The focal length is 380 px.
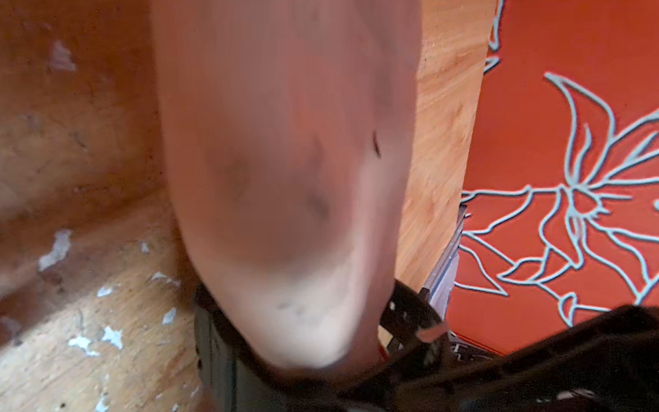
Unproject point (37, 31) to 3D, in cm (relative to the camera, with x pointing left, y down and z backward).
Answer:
(6.4, -3.6, -7.6)

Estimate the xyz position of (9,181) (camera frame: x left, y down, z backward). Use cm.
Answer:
(7.3, -0.5, -7.6)

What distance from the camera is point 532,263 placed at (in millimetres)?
666

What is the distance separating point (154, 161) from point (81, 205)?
25mm

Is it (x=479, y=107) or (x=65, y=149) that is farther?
(x=479, y=107)

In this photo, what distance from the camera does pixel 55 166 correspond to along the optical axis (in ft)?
0.277

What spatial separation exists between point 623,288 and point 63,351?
72.6 cm

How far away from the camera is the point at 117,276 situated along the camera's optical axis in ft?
0.348

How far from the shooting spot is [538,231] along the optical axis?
0.644 metres

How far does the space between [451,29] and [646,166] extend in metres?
0.375

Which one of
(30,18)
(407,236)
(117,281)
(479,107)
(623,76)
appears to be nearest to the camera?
(30,18)

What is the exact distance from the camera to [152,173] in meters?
0.110

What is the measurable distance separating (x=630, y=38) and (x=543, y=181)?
7.40 inches

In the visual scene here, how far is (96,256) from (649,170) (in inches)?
25.76

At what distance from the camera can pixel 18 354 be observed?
0.085 metres

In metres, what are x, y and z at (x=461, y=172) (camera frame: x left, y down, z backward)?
(-0.171, -0.040, -0.540)

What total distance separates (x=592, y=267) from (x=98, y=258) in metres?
0.700

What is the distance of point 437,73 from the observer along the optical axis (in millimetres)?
341

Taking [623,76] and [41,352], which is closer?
[41,352]

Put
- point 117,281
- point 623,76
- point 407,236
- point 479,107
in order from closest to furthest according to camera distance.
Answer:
point 117,281 → point 407,236 → point 623,76 → point 479,107

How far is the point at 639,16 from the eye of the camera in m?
0.502

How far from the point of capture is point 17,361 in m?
0.085
